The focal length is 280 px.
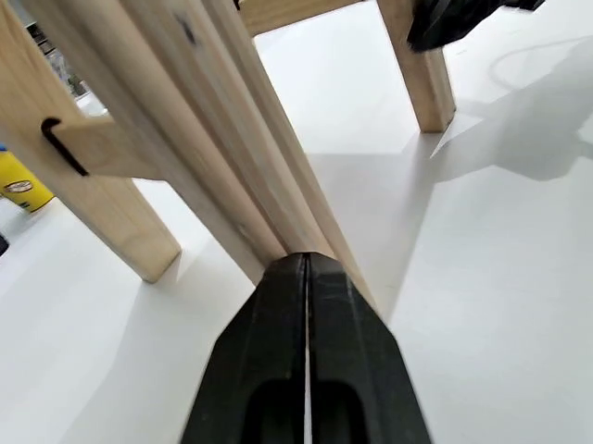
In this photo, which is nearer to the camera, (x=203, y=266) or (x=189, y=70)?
(x=189, y=70)

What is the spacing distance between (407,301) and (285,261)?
8.4 centimetres

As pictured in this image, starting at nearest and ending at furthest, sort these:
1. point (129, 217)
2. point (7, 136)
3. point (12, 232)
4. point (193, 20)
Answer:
point (193, 20) → point (7, 136) → point (129, 217) → point (12, 232)

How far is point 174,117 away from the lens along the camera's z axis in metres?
0.076

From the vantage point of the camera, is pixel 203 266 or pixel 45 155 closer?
pixel 45 155

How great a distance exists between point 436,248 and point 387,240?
0.089 feet

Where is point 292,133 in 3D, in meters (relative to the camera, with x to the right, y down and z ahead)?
(-0.003, -0.035, 0.091)

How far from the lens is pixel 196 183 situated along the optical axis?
85mm

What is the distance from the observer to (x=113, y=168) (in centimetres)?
14.4

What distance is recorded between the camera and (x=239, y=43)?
0.252 ft

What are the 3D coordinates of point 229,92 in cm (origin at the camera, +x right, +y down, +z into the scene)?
(-2.0, -4.0, 7.6)

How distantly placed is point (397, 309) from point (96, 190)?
0.201 meters

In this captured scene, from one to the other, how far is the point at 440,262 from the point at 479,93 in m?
0.167

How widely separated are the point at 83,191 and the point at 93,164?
0.040 metres

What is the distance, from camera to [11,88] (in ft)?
0.473

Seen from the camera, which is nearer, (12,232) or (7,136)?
(7,136)

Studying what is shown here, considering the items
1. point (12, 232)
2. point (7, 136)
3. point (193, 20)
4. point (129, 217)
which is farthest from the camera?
point (12, 232)

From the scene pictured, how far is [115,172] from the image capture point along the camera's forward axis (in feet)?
0.475

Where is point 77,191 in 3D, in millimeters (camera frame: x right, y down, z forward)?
(-141, -32, 177)

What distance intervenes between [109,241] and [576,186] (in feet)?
0.945

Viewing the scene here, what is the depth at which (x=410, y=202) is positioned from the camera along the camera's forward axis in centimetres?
18.4

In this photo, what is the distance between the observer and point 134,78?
71 mm

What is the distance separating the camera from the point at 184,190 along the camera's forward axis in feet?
0.290
